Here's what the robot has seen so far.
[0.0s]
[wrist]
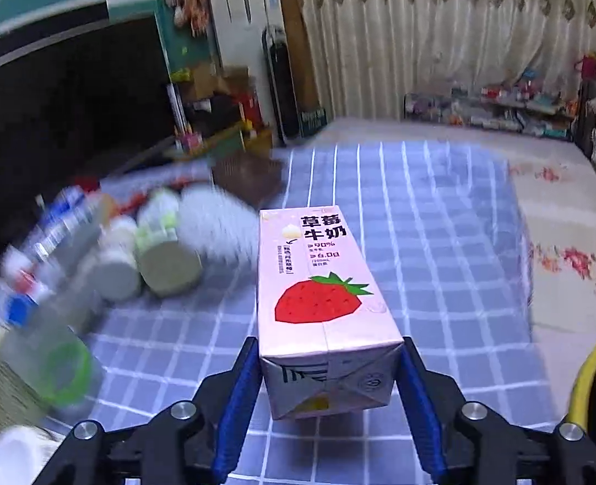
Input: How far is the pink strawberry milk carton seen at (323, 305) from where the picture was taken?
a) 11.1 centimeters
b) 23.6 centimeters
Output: a) 11.1 centimeters
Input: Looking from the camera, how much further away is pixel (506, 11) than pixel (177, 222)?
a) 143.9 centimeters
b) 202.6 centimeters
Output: a) 143.9 centimeters
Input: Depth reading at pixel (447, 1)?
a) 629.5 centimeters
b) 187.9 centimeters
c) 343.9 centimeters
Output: b) 187.9 centimeters
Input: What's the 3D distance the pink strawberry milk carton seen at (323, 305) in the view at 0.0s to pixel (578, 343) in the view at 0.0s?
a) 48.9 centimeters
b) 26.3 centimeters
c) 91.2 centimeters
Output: c) 91.2 centimeters
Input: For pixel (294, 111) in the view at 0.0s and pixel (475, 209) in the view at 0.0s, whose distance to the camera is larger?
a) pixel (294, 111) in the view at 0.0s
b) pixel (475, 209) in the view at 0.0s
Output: a) pixel (294, 111) in the view at 0.0s
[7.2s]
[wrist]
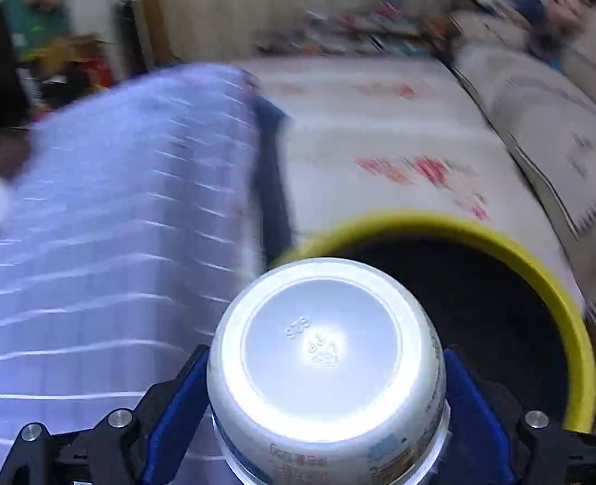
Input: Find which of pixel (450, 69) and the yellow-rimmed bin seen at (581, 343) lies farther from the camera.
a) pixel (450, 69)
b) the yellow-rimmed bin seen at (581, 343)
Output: a) pixel (450, 69)
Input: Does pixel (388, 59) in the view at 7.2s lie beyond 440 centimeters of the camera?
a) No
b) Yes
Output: a) No
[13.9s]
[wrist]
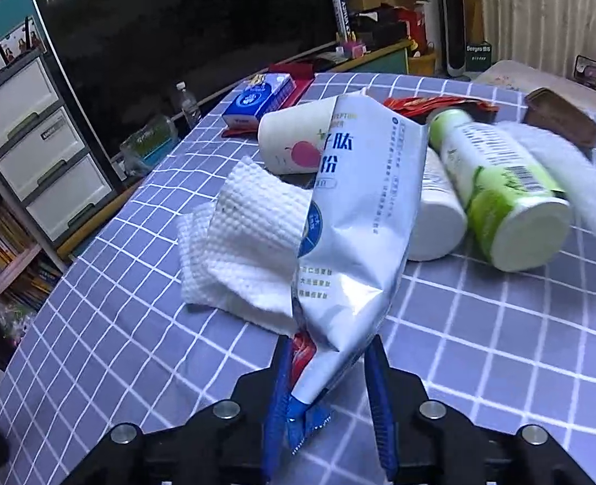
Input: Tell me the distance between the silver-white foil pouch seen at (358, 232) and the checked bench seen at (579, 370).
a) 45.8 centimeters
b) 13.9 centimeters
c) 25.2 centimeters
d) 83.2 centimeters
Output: b) 13.9 centimeters
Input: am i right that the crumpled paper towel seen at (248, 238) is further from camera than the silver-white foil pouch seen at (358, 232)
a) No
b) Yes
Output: b) Yes
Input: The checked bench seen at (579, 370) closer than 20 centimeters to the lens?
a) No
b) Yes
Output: b) Yes
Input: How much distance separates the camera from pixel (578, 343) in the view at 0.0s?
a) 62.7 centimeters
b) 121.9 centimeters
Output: a) 62.7 centimeters
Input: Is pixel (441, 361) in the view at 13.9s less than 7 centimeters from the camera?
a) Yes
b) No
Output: b) No
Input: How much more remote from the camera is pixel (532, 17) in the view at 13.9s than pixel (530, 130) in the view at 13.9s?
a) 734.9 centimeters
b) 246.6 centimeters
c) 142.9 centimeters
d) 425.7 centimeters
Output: c) 142.9 centimeters
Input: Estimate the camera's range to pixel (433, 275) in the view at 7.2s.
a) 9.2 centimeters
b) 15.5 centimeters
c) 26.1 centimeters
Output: c) 26.1 centimeters
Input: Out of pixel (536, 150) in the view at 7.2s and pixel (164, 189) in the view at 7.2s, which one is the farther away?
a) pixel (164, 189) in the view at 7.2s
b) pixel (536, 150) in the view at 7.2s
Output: b) pixel (536, 150) in the view at 7.2s
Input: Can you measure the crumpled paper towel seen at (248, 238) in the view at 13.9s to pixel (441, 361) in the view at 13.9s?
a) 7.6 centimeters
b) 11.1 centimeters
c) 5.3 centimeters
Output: b) 11.1 centimeters
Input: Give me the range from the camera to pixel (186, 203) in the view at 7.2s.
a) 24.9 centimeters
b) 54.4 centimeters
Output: a) 24.9 centimeters
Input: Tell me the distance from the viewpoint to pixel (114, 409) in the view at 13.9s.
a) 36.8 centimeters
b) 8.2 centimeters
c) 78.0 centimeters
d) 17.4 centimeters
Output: d) 17.4 centimeters
